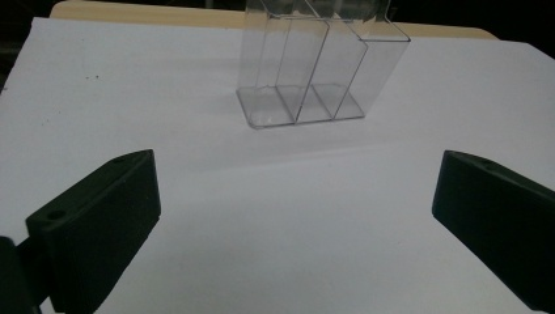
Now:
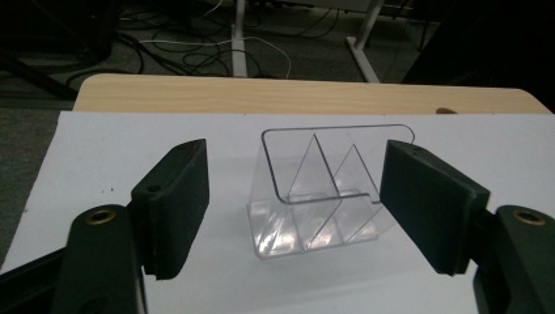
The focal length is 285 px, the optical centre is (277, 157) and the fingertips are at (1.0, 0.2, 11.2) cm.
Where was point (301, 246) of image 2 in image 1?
[292, 119]
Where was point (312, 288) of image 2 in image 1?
[306, 151]
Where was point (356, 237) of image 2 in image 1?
[344, 114]
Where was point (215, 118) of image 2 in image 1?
[197, 30]
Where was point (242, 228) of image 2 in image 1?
[234, 107]
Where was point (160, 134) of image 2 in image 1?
[142, 39]
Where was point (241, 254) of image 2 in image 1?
[234, 125]
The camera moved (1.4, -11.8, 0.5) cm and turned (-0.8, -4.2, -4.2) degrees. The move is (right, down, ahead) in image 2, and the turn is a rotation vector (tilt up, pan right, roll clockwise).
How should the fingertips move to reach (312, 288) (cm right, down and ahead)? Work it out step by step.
Same point in image 1: (306, 151)
Lens distortion: small
Without the rotation = (306, 151) rotated by (0.8, 4.2, 4.2) degrees = (328, 150)
Disparity in y = 150 - 288 = -138 px
Pixels from centre = 150 - 157 = -7 px
Depth = (focal length * move down - pixels from centre * move ahead) / disparity = (285 * (-11.8) - (-7) * 0.5) / (-138) = (-3363 - (-3.5)) / (-138) = -3359.5 / (-138) = 24.3 cm
Right of the camera = (x - centre x) * depth / focal length = (312 - 277) * 24.3 / 285 = 3.0 cm
Down from the camera = (y - centre y) * depth / focal length = (288 - 157) * 24.3 / 285 = 11.2 cm
Offset = (right, down, depth) - fingertips = (3.0, 11.2, 24.3) - (1.0, 0.2, 11.2) = (2.0, 11.0, 13.1) cm
If I closed now, would that point be between the fingertips? no
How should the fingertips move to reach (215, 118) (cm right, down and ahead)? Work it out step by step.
Same point in image 1: (197, 30)
Lens distortion: small
Without the rotation = (197, 30) rotated by (0.8, 4.2, 4.2) degrees = (228, 23)
Disparity in y = 23 - 118 = -95 px
Pixels from centre = 23 - 157 = -134 px
Depth = (focal length * move down - pixels from centre * move ahead) / disparity = (285 * (-11.8) - (-134) * 0.5) / (-95) = (-3363 - (-67)) / (-95) = -3296 / (-95) = 34.7 cm
Right of the camera = (x - centre x) * depth / focal length = (215 - 277) * 34.7 / 285 = -7.5 cm
Down from the camera = (y - centre y) * depth / focal length = (118 - 157) * 34.7 / 285 = -4.7 cm
Offset = (right, down, depth) - fingertips = (-7.5, -4.7, 34.7) - (1.0, 0.2, 11.2) = (-8.5, -4.9, 23.5) cm
If I closed now, would that point be between the fingertips? no
